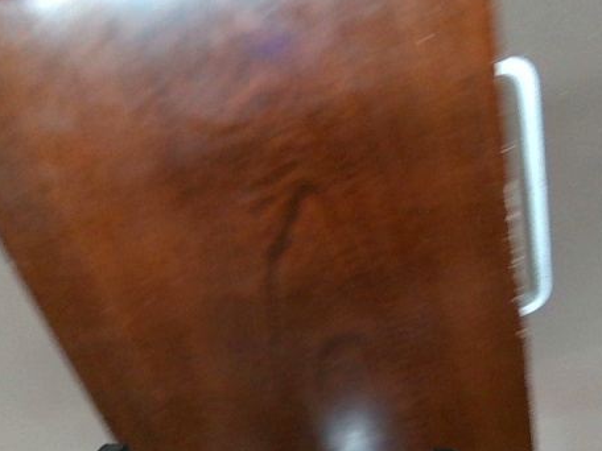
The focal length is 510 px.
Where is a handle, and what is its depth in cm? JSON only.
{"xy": [512, 67], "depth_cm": 42.2}
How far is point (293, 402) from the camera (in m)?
0.310
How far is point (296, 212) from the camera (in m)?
0.257
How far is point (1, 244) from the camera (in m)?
0.259
